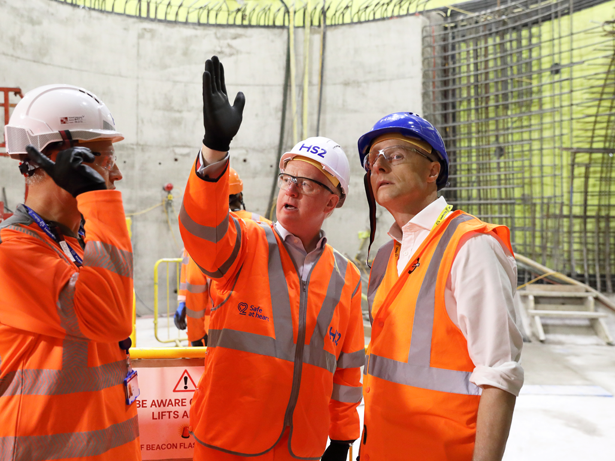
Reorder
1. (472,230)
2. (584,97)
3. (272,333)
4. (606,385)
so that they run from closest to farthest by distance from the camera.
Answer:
(472,230) < (272,333) < (606,385) < (584,97)

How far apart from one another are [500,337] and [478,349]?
0.29 feet

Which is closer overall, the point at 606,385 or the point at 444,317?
the point at 444,317

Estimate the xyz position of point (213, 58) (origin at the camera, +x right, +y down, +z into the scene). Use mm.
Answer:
(-317, -581, 1556)

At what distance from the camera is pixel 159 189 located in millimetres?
12016

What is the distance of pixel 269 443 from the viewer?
199cm

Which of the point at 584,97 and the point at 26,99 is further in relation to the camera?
the point at 584,97

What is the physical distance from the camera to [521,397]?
612 cm

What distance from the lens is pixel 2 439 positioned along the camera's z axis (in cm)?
148

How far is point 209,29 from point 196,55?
822mm

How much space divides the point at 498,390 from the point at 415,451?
0.43 m

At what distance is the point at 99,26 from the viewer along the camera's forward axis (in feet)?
38.0

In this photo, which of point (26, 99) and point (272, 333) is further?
point (272, 333)

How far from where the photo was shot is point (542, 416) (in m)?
5.48

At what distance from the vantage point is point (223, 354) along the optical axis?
2.05 metres

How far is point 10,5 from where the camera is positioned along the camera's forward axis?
10.3 m

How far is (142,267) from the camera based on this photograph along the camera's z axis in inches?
467

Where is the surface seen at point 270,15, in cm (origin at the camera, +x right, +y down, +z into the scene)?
(-101, -595, 1279)

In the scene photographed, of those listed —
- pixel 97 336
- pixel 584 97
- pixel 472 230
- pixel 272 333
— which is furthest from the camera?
pixel 584 97

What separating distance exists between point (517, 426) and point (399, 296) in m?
4.28

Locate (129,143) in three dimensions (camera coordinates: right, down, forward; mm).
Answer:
(-4571, -2240, 11850)

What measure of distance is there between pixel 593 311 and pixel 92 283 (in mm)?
10526

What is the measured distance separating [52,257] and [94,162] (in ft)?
1.33
